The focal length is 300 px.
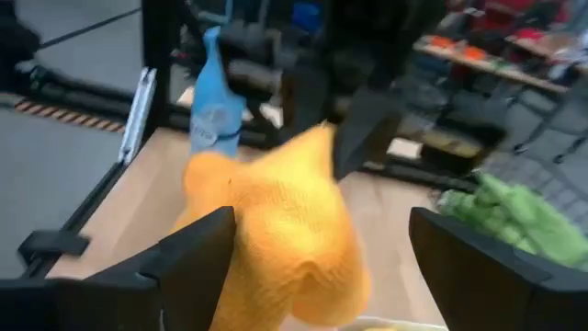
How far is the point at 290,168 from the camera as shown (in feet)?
0.391

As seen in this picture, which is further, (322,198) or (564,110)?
(564,110)

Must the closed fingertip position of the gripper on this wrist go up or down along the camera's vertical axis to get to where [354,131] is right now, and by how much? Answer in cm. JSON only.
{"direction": "up", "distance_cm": 3.8}

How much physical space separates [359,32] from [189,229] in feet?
0.505

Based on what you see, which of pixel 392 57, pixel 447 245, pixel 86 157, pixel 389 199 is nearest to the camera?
pixel 447 245

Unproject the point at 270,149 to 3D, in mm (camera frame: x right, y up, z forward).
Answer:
(-46, 33, 558)

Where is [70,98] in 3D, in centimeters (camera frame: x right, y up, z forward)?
(-38.9, 11.8, 51.0)

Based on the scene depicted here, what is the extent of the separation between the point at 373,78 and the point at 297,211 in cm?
11.3

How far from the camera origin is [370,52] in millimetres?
182

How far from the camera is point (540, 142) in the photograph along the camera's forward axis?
127.21 inches

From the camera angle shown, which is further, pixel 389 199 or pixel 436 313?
pixel 389 199

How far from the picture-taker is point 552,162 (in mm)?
3030

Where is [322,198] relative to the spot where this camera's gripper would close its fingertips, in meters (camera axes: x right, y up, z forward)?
(-0.001, 0.007, 0.002)

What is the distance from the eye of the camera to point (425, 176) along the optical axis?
613 mm

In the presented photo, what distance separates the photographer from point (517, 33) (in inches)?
131.75

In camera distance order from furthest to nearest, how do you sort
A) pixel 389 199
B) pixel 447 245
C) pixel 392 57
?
pixel 389 199
pixel 392 57
pixel 447 245

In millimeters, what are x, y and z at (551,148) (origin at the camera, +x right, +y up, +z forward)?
(2749, 203, 3176)

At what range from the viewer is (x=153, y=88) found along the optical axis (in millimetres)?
480

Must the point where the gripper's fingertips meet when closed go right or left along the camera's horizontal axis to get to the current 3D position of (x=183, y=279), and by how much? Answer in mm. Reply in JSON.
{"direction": "left", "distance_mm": 36}

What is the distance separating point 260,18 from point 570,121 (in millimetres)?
3279

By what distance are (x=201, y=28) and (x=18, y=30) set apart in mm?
290

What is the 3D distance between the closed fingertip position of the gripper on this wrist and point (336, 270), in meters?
0.019

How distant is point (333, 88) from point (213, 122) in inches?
7.21

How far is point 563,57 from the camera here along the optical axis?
9.016 feet

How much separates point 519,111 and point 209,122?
13.488ft

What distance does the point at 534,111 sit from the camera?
3.124 m

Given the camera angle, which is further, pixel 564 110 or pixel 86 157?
pixel 564 110
